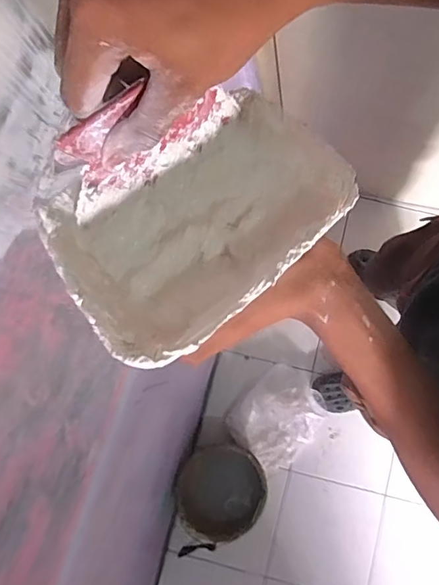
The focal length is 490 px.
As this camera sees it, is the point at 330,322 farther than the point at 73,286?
Yes

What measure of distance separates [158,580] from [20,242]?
1371 mm

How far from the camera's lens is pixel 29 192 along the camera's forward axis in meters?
0.47

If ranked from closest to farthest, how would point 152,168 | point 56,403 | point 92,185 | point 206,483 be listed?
1. point 92,185
2. point 152,168
3. point 56,403
4. point 206,483

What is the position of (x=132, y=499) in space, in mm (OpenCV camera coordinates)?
(-193, 504, 1331)

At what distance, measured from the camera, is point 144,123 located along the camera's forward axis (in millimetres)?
245

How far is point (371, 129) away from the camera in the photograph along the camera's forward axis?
1.11m

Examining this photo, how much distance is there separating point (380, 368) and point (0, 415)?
0.37 metres

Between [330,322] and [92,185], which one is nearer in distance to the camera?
[92,185]

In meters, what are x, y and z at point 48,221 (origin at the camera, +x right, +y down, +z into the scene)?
(-0.089, -0.042, 0.285)

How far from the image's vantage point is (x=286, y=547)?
149.4 cm

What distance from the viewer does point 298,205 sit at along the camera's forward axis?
1.087 ft

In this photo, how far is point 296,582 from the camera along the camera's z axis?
1483 millimetres

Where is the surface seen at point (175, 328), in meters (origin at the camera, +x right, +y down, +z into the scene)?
(-0.022, 0.019, 0.309)

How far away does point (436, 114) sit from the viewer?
3.114ft

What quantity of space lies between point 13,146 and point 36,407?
0.945 ft

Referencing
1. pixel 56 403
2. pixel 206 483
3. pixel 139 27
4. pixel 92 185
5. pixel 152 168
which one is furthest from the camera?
pixel 206 483

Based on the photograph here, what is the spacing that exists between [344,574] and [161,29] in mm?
1619

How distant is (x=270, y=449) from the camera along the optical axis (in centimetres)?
149.9

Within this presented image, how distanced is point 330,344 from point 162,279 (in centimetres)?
12.2

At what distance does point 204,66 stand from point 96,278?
0.14m

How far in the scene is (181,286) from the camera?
0.33 m

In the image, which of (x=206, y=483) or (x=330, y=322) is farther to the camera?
(x=206, y=483)
